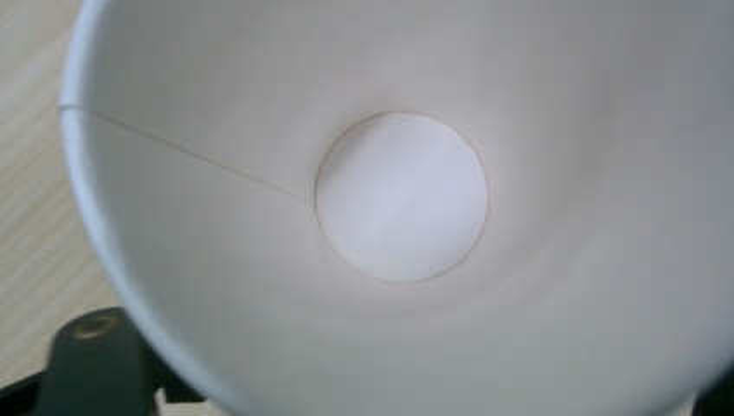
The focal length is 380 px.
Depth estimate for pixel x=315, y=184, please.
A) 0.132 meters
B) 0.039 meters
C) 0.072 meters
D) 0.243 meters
A) 0.132 meters
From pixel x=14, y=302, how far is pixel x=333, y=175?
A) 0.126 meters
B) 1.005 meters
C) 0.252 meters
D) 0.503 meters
A) 0.126 meters
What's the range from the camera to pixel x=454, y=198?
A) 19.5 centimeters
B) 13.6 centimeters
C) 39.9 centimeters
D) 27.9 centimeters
B) 13.6 centimeters
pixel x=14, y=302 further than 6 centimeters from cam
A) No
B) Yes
B) Yes
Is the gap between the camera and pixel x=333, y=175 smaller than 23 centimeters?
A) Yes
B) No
A) Yes
